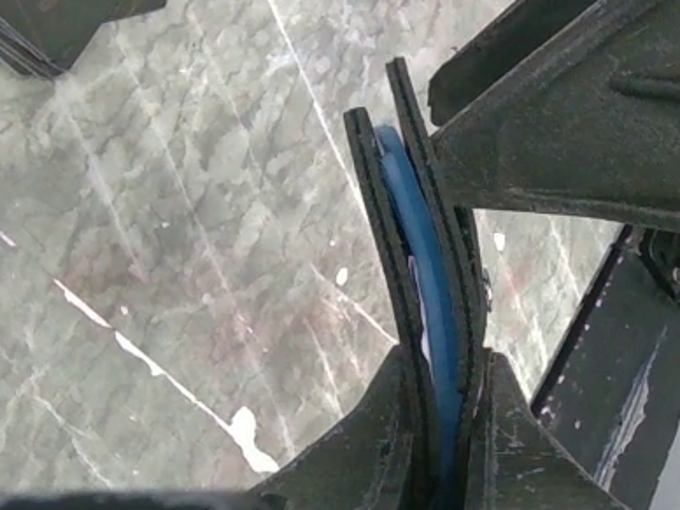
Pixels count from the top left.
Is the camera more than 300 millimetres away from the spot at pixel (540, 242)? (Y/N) Y
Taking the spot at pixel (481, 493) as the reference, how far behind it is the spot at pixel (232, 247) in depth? ~249 millimetres
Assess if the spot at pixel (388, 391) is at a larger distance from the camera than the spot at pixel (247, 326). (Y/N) N
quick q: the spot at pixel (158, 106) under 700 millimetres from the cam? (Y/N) Y
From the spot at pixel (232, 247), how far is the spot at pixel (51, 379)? ~83 millimetres
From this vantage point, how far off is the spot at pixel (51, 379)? ~282 millimetres
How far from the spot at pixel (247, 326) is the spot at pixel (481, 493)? ~253 millimetres
